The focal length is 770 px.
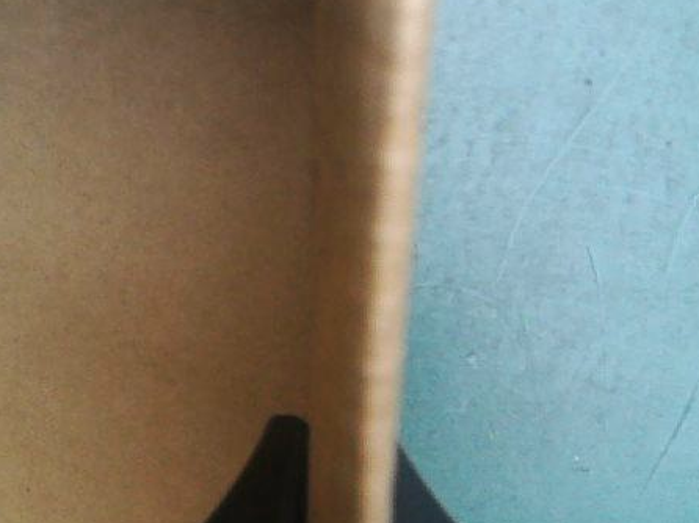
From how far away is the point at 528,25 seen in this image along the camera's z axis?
237 mm

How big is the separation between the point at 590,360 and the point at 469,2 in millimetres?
115

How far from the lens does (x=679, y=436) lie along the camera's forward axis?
24.5cm

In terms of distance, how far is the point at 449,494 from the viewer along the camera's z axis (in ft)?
0.801

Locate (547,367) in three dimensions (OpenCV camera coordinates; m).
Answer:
(0.061, 0.033, 0.242)

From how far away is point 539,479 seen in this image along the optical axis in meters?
0.244

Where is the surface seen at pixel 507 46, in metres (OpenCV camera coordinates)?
(0.047, -0.065, 0.237)

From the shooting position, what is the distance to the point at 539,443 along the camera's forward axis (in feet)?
0.800

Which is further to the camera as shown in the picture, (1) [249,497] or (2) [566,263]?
(2) [566,263]

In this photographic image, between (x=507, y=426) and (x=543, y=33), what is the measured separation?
0.121m

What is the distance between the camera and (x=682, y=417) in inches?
9.62

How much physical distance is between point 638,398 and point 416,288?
7.6 centimetres

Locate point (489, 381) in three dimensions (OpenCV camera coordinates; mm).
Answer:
(43, 37, 242)

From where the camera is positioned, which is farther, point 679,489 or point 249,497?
point 679,489

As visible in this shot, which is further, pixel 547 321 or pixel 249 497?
pixel 547 321

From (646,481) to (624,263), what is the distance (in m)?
0.068

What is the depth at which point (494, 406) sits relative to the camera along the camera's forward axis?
243 millimetres

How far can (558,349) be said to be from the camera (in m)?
0.242

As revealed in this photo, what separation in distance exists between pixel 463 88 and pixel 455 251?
50 millimetres

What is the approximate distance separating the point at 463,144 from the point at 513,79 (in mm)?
25

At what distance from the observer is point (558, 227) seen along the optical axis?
9.46 inches
